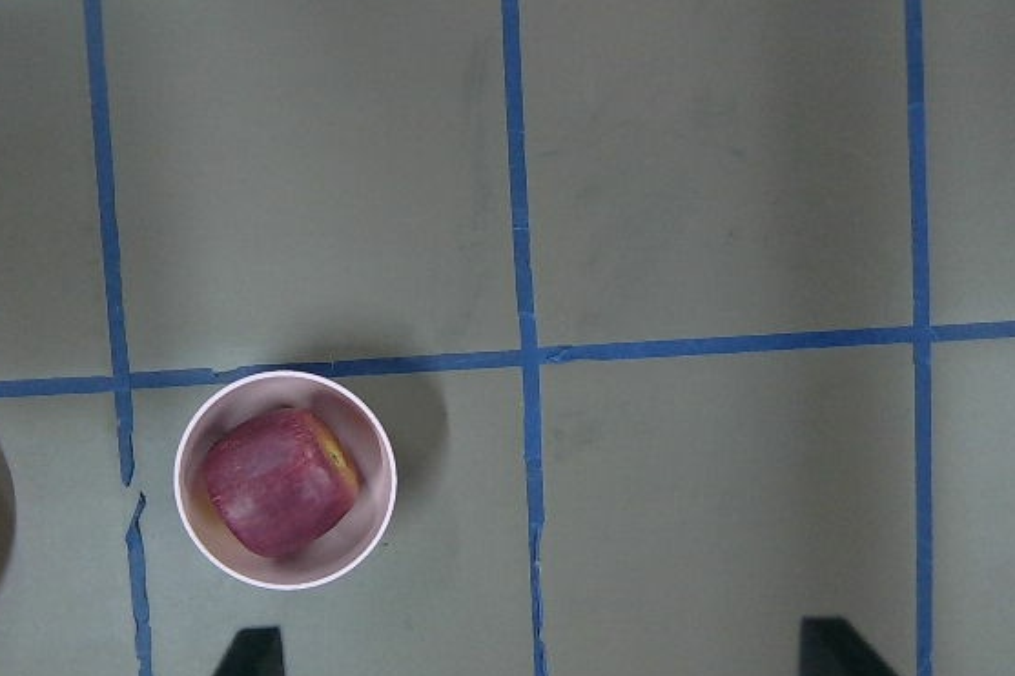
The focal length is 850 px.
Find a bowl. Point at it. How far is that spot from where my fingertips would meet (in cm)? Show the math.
Where the fingertips would meet: at (536, 642), depth ≈ 16.0 cm
Bowl: at (334, 554), depth ≈ 47.5 cm
Ahead = object depth - fingertip depth = 47.5 - 16.0 = 31.5 cm
Right of the fingertips ≈ -9.0 cm
Down from the fingertips ≈ 6.4 cm
Straight-line distance = √(ahead² + right² + down²) = √(31.5² + (-9.0)² + 6.4²) = 33.4 cm
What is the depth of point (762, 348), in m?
0.506
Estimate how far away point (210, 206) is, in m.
0.497
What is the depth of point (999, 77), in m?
0.496
